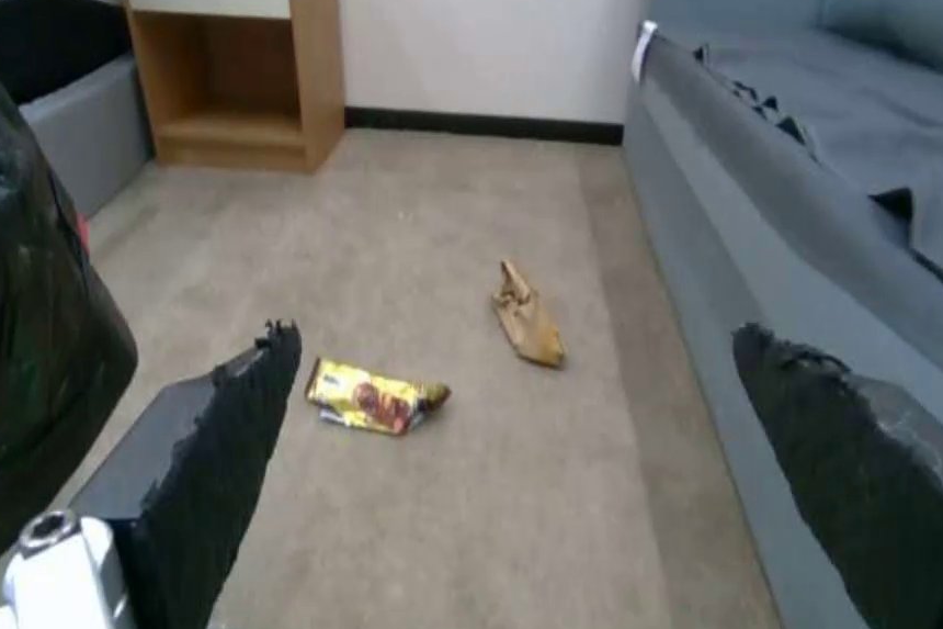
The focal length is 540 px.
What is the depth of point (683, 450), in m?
0.720
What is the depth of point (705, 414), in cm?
77.2
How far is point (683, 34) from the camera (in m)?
1.077
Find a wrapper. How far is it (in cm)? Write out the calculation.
Pixel: (376, 399)
Edges: (307, 386), (429, 413)
Size in the image = √((429 − 307)² + (413 − 386)²) = 125 px
Real size ≈ 17.8 cm
Depth = focal length × real size / size in the image = 540 × 17.8 / 125 = 76.9 cm
